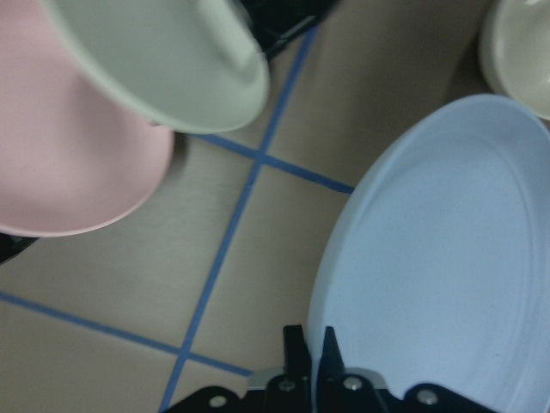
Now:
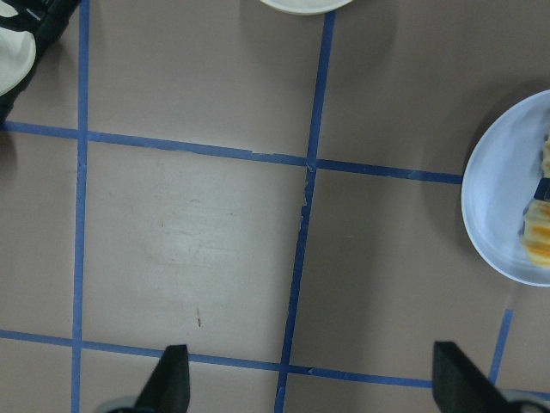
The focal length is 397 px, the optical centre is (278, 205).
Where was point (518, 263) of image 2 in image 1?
out of view
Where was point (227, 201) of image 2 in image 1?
hidden
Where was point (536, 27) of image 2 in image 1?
out of view
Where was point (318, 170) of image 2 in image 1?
hidden
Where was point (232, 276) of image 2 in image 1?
hidden
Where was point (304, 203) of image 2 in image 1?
hidden
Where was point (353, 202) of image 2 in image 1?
hidden
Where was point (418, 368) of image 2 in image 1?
out of view
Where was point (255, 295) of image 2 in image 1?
hidden
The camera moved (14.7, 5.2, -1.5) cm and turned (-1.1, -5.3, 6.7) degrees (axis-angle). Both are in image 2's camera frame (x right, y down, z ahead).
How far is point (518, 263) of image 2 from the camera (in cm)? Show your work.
Same point in image 1: out of view, so can't triangulate
Depth ~ 42.2 cm
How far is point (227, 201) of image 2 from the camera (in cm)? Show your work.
Same point in image 1: hidden, so can't triangulate
Depth ~ 42.9 cm
